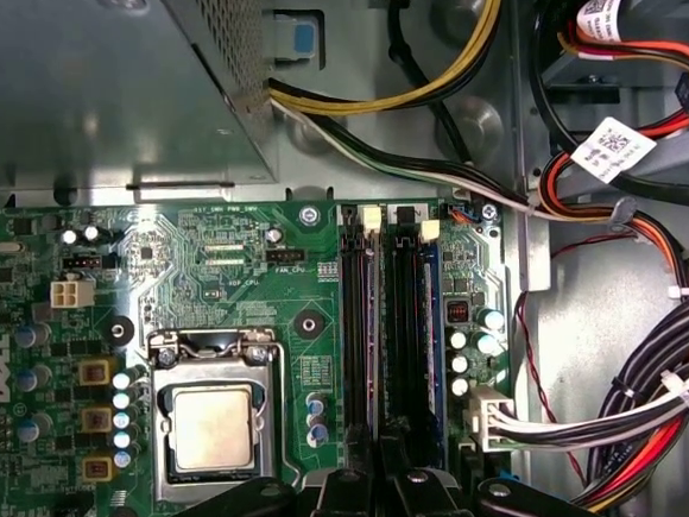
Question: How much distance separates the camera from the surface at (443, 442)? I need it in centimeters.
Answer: 16.9 centimeters

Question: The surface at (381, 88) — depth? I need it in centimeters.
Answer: 20.3 centimeters

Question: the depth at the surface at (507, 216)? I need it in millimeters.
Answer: 198 millimeters

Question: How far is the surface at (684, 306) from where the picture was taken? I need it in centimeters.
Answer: 14.4 centimeters

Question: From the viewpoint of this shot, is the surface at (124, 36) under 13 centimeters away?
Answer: Yes

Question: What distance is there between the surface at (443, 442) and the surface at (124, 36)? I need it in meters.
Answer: 0.157 meters

